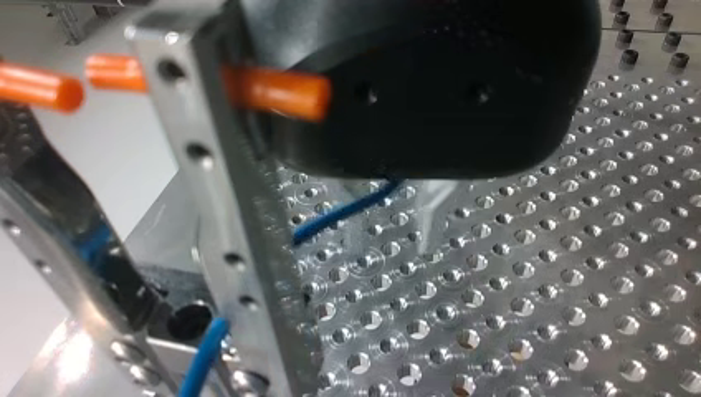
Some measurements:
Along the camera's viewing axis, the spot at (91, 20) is 2.045 metres out.
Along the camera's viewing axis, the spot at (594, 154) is 0.275 metres out.
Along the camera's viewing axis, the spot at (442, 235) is 0.242 metres out.
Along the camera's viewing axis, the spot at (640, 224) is 0.238 metres out.
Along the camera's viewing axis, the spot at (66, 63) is 1.833 metres out.
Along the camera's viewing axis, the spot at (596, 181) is 0.261 metres out.
